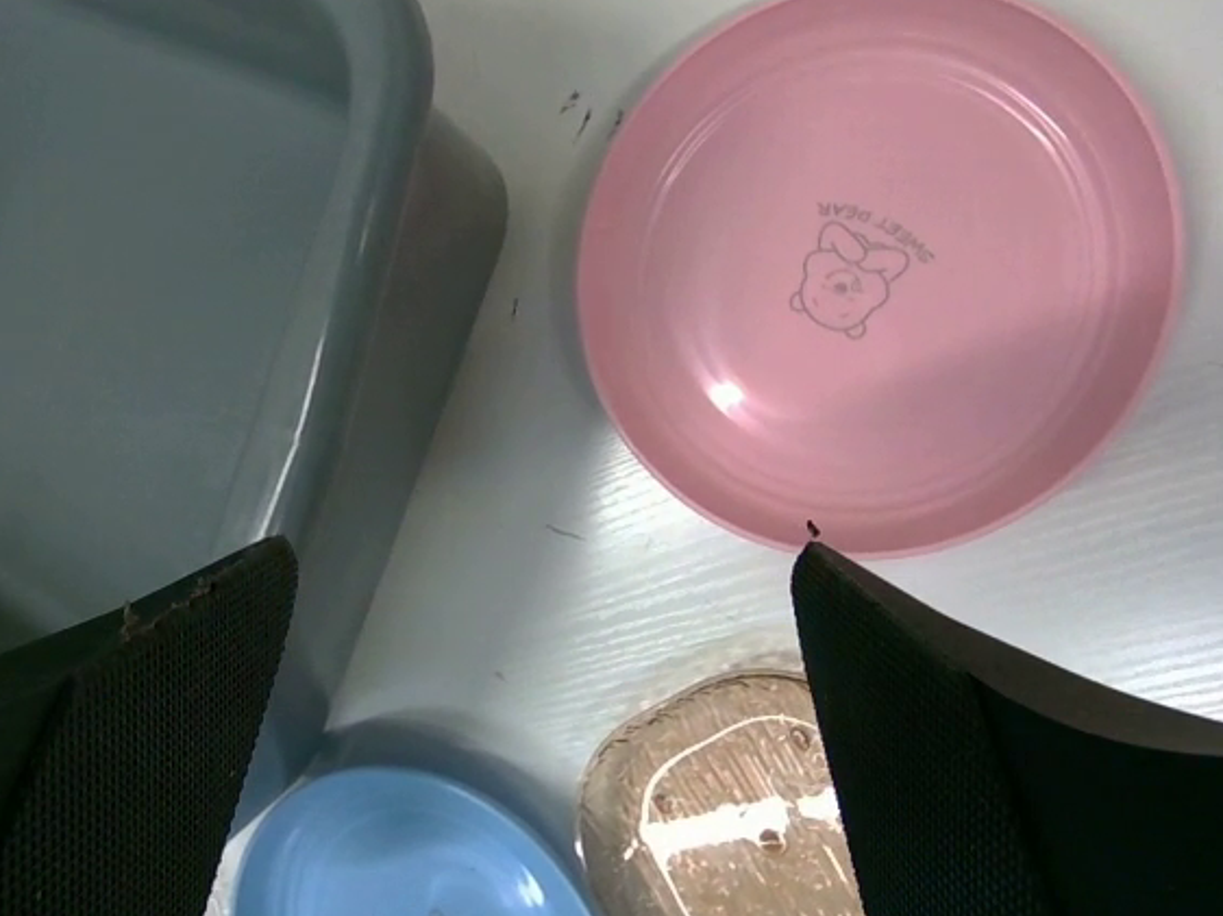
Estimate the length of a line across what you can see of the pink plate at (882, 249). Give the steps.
True size ≈ 20.0 cm
Edge pixels: (579, 265), (1180, 265)
Size in pixels = 1180 - 579 = 601 px
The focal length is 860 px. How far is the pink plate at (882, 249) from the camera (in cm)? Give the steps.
Distance from the camera = focal length · true size / size in pixels = 860 · 20.0 / 601 = 28.6 cm
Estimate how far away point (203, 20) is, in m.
0.340
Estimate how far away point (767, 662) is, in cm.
33.3
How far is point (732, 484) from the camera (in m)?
0.324
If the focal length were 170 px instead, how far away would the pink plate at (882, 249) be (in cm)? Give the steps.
Distance from the camera = focal length · true size / size in pixels = 170 · 20.0 / 601 = 5.7 cm
